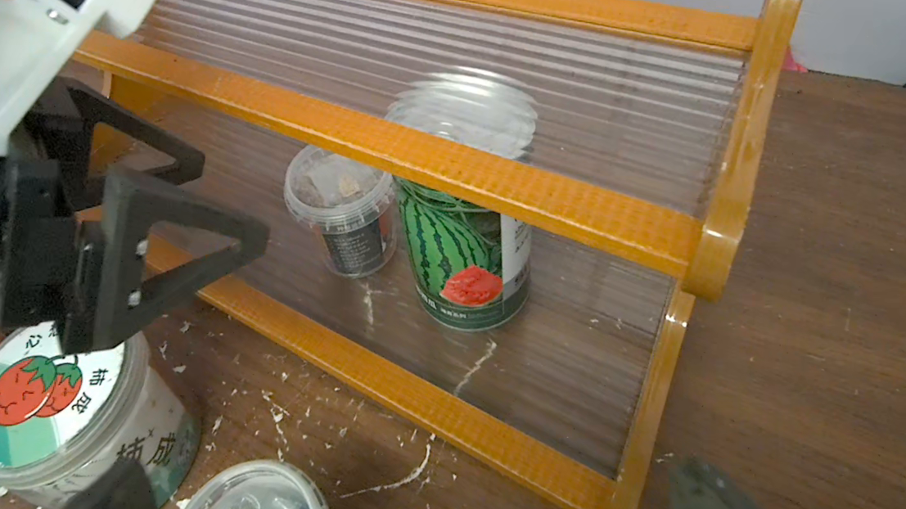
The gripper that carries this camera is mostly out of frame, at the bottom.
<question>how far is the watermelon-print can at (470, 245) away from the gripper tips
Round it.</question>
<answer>The separation between the fingertips and the watermelon-print can at (470, 245) measures 18cm.</answer>
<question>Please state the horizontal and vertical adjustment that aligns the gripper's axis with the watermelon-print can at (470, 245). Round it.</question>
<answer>In the tool frame, pointing the fingers straight at the watermelon-print can at (470, 245) calls for a shift of 3cm to the right and 6cm down.</answer>
